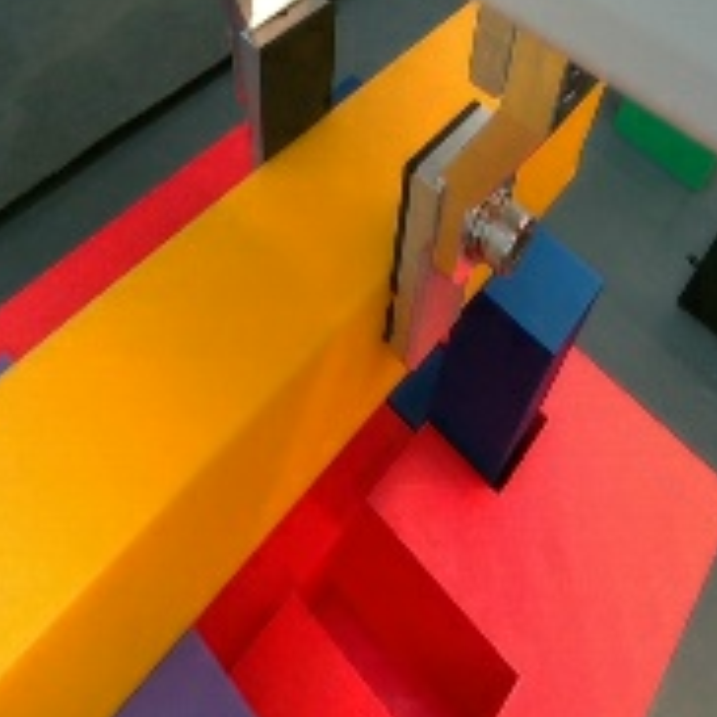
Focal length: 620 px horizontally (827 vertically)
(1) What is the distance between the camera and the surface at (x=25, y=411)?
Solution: 100 millimeters
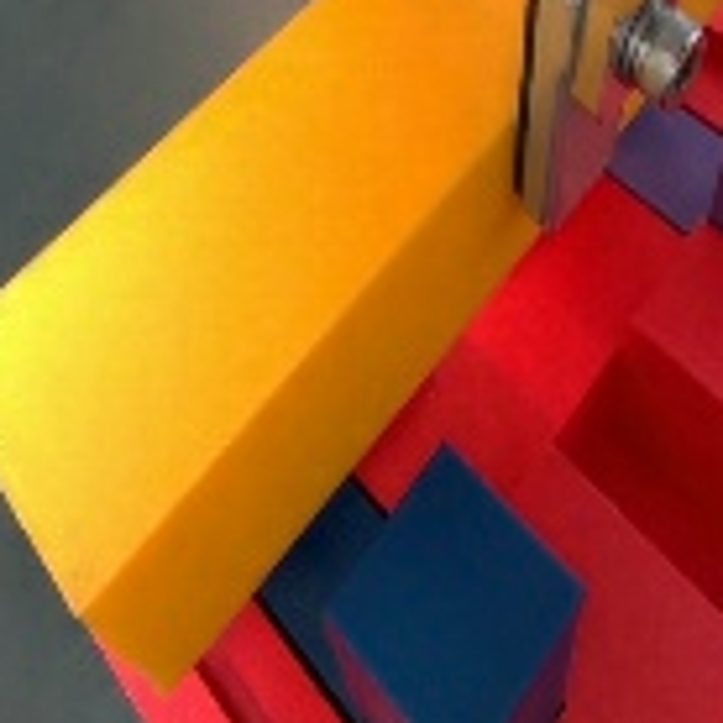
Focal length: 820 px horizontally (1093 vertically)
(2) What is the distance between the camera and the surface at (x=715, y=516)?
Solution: 225 millimeters
